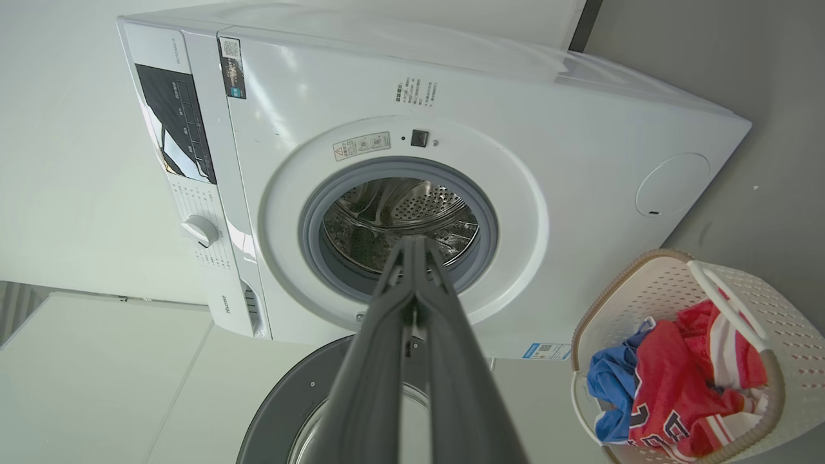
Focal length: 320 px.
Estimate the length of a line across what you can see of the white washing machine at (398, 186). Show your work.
True size ≈ 80.9 cm
Edges: (159, 159), (680, 218)
Size in pixels = √((680 - 159)² + (218 - 159)²) = 524 px
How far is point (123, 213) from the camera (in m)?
1.095
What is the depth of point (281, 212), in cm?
50.2
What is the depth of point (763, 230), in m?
0.426
